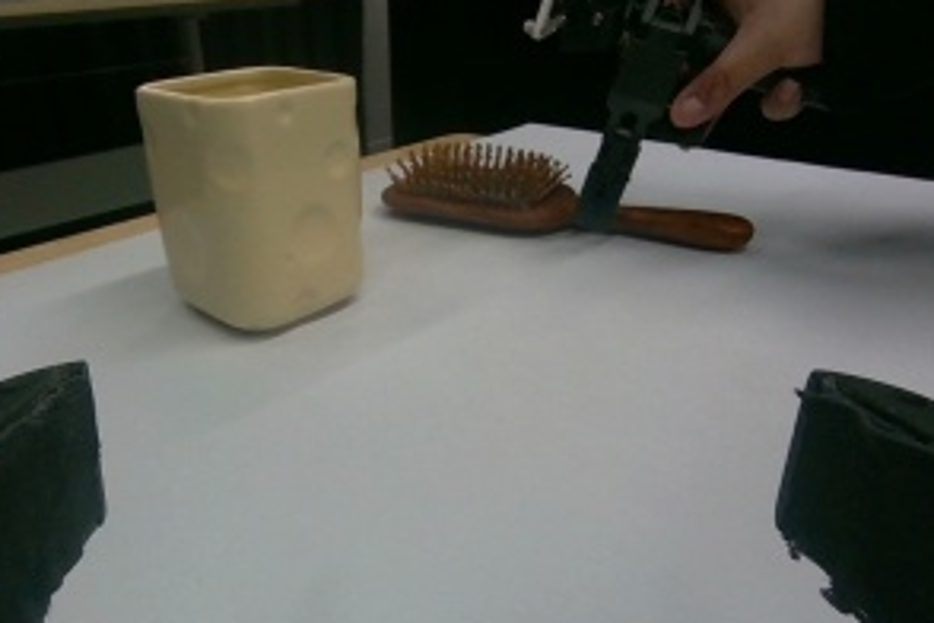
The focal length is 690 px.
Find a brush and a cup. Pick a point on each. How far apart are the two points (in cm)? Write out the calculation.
Brush: at (481, 182), depth ≈ 45.4 cm
Cup: at (258, 189), depth ≈ 29.8 cm
Gap in the image plane ≈ 12.8 cm
Depth gap = 45.4 − 29.8 = 15.6 cm
Straight-line distance = √(gap in the image plane² + depth gap²) = √(12.8² + 15.6²) = 20.2 cm
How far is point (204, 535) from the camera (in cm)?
22.2
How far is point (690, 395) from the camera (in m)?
0.280
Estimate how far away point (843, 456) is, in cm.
7.9
